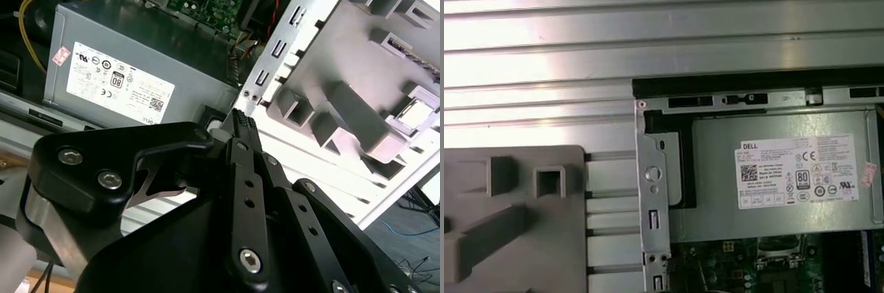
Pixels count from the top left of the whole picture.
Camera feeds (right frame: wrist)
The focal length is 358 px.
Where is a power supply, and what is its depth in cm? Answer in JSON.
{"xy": [780, 174], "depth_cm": 22.4}
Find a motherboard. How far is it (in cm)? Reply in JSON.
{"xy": [734, 264], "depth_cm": 36.1}
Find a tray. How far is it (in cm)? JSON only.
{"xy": [463, 174], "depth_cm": 37.0}
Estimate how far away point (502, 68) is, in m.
0.381
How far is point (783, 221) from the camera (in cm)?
22.4
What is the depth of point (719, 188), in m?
0.223
